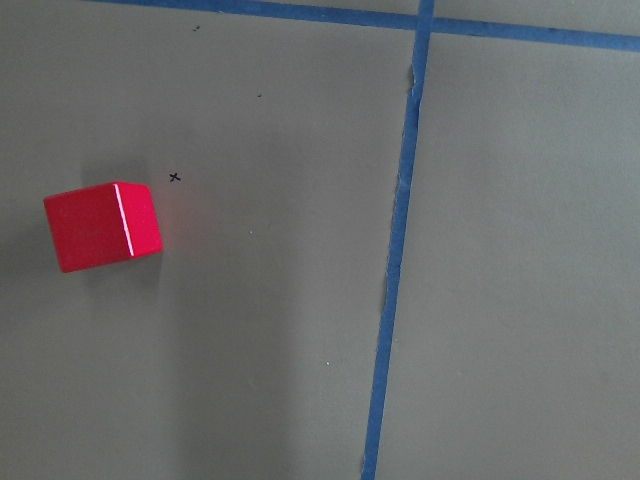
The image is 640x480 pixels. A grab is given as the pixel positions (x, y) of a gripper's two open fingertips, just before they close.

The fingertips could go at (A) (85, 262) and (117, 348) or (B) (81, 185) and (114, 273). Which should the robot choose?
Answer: B

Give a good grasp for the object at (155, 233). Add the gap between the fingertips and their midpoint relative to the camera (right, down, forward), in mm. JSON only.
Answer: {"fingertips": [[93, 175], [133, 275]], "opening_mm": 72, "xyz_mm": [-139, -8, 310]}

